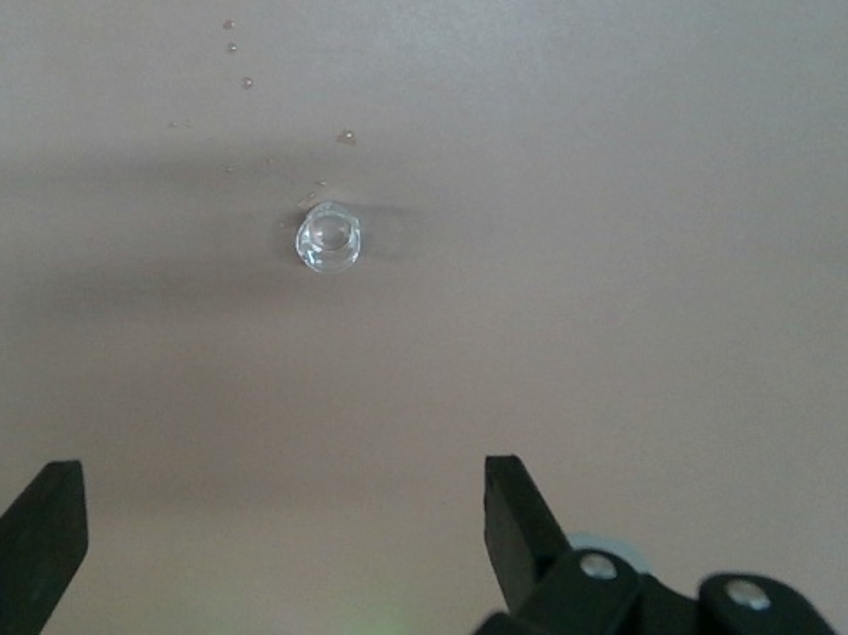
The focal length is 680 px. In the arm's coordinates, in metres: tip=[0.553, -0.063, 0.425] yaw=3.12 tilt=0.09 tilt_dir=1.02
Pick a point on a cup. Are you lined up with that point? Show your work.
Cup: at (332, 237)
Spot straight below the gripper: (338, 190)
Offset right in the picture ≈ -0.005 m
Offset up in the picture ≈ -0.041 m
Picture right, in the arm's axes = (cos(yaw), sin(yaw)) = (cos(3.12), sin(3.12)) = (-1.000, 0.022)
Picture up, in the arm's axes = (-sin(yaw), cos(yaw)) = (-0.022, -1.000)
Move = offset right × picture right + offset up × picture up = -0.005 × (-1.000, 0.022) + (-0.041) × (-0.022, -1.000) = (0.006, 0.041) m
New position = tip + move = (0.553, -0.063) + (0.006, 0.041) = (0.559, -0.022) m
Length of the move = √(0.006² + 0.041²) = 0.041 m
Lined up (within 0.02 m)? 0.041 ≥ 0.02, so no
